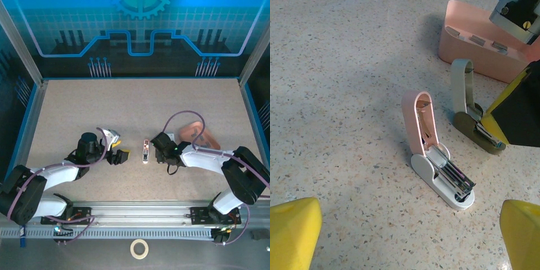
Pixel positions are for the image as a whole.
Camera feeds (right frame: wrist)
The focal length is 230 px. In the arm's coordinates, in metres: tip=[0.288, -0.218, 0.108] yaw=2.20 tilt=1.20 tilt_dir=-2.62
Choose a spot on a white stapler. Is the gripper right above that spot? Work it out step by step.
White stapler: pixel (445, 181)
Spot straight below the gripper: (374, 260)
Offset right in the picture ≈ 0.054 m
Offset up in the picture ≈ 0.062 m
Picture right, in the arm's axes = (cos(yaw), sin(yaw)) = (cos(2.20), sin(2.20)) = (-0.589, 0.808)
Picture up, in the arm's axes = (-sin(yaw), cos(yaw)) = (-0.808, -0.589)
Move = offset right × picture right + offset up × picture up = 0.054 × (-0.589, 0.808) + 0.062 × (-0.808, -0.589) = (-0.082, 0.007) m
New position = tip + move = (0.288, -0.218) + (-0.082, 0.007) = (0.206, -0.211) m
Length of the move = √((-0.082)² + 0.007²) = 0.082 m
Lined up (within 0.02 m)? 0.082 ≥ 0.02, so no
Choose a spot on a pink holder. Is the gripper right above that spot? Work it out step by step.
Pink holder: pixel (484, 56)
Spot straight below the gripper: (374, 260)
Offset right in the picture ≈ 0.121 m
Offset up in the picture ≈ 0.252 m
Picture right, in the arm's axes = (cos(yaw), sin(yaw)) = (cos(2.20), sin(2.20)) = (-0.589, 0.808)
Picture up, in the arm's axes = (-sin(yaw), cos(yaw)) = (-0.808, -0.589)
Move = offset right × picture right + offset up × picture up = 0.121 × (-0.589, 0.808) + 0.252 × (-0.808, -0.589) = (-0.275, -0.051) m
New position = tip + move = (0.288, -0.218) + (-0.275, -0.051) = (0.013, -0.269) m
Length of the move = √((-0.275)² + (-0.051)²) = 0.280 m
Lined up (within 0.02 m)? 0.280 ≥ 0.02, so no
